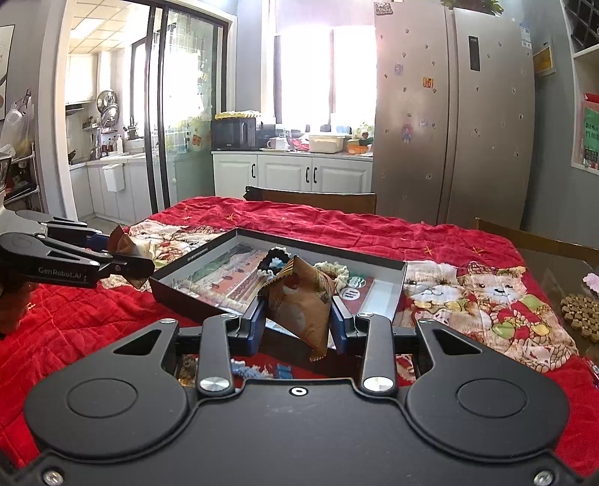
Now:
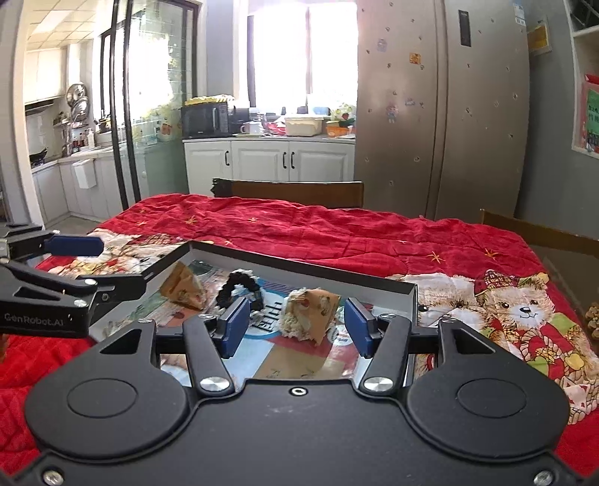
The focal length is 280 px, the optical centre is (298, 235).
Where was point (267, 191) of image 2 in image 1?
[293, 198]
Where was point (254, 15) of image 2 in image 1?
[280, 35]
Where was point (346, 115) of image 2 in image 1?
[366, 134]
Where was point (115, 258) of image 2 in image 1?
[167, 241]
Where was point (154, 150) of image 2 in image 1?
[183, 159]
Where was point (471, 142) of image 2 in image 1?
[479, 161]
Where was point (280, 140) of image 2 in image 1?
[303, 156]
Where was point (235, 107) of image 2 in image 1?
[262, 123]
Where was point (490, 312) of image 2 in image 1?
[468, 289]
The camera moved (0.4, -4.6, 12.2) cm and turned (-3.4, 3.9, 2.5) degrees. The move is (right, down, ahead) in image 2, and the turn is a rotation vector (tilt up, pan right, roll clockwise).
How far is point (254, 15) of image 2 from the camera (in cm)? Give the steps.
Same point in image 1: (280, 35)
Lens distortion: too large to triangulate
Depth: about 185.0 cm
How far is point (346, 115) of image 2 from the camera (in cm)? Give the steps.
Same point in image 1: (366, 134)
Lens distortion: too large to triangulate
Depth: about 175.6 cm
